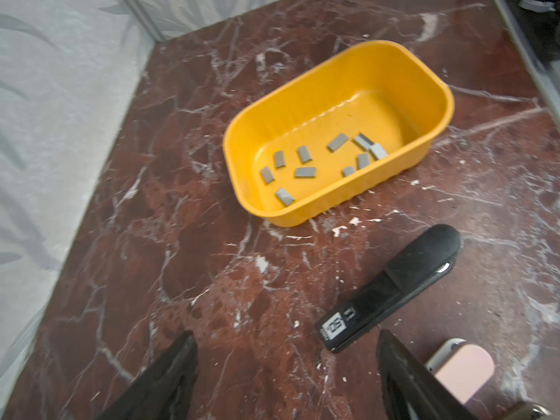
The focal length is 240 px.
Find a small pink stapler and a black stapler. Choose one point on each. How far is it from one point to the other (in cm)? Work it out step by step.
Small pink stapler: pixel (460, 371), depth ≈ 17.5 cm
Black stapler: pixel (395, 287), depth ≈ 19.7 cm
Difference in the image plane ≈ 6.4 cm
Depth difference = 19.7 − 17.5 = 2.2 cm
Distance = √(difference in the image plane² + depth difference²) = √(6.4² + 2.2²) = 6.8 cm
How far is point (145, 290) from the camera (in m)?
0.333
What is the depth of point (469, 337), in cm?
20.9
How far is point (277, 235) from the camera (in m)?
0.304
